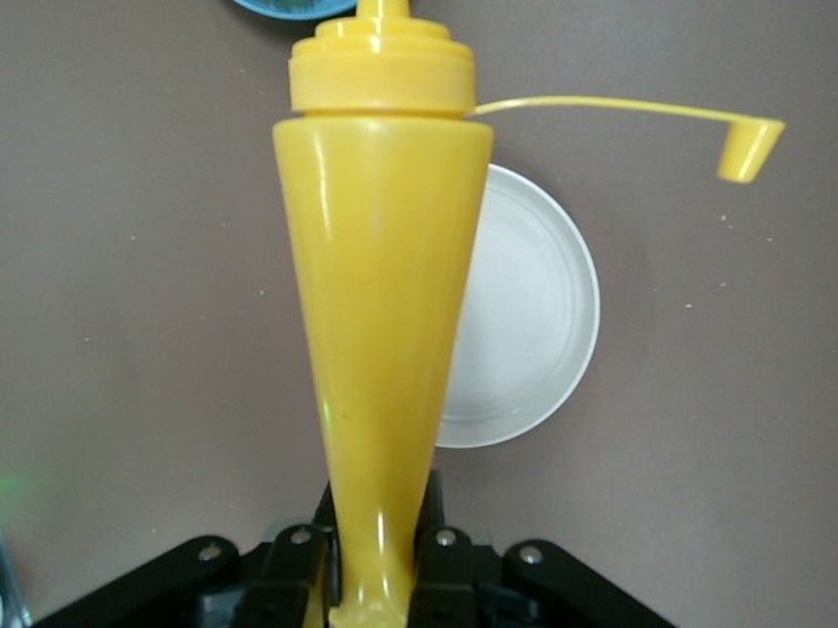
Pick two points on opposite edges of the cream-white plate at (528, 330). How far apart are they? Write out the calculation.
Real span: about 16.3 cm
Edges: (507, 439), (553, 199)
Apparent span = sqrt((553 - 507)^2 + (439 - 199)^2) = 244 px
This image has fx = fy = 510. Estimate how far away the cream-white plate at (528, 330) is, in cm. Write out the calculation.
Depth = focal length * real span / apparent span = 510 * 16.3 / 244 = 34.1 cm
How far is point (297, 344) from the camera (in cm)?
40.3
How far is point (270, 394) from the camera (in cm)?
41.9
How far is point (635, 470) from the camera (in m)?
0.364
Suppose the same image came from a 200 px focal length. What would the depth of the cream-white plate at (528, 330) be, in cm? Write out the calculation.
Depth = focal length * real span / apparent span = 200 * 16.3 / 244 = 13.4 cm
